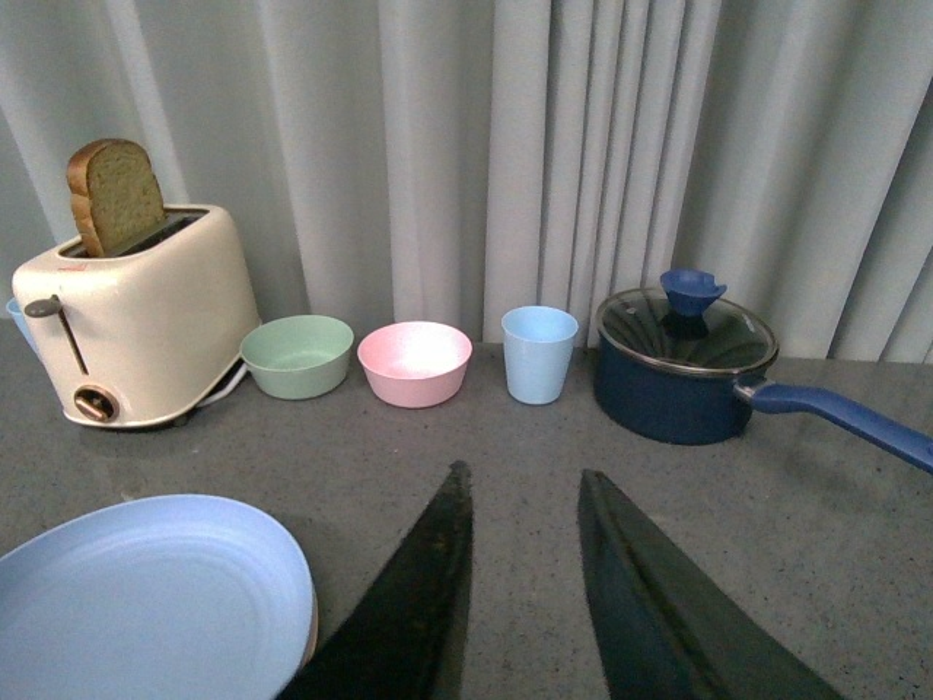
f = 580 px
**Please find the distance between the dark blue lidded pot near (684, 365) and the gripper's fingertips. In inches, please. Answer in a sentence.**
The gap between the jaw tips and the dark blue lidded pot near (684, 365) is about 17.3 inches.

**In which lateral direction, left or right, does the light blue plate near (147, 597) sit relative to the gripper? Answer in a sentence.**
With respect to the fingers, the light blue plate near (147, 597) is located on the left.

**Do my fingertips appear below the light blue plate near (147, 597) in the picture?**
No.

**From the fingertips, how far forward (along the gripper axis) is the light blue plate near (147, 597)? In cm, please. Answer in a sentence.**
Depth-wise, along the approach, the light blue plate near (147, 597) lies in front of the fingers by 17.1 centimeters.

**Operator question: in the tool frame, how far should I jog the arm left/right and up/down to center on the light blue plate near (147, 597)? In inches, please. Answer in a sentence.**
To center the light blue plate near (147, 597) on the tool axis, the gripper moves 8.6 inches left and 10.1 inches down.

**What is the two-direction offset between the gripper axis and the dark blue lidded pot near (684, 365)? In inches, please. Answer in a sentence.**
To line the gripper up with the dark blue lidded pot near (684, 365) in its own frame, it should move 7.0 inches right and 7.4 inches down.

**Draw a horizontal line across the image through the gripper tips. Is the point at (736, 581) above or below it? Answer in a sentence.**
In the image, the point at (736, 581) is below the gripper tips.

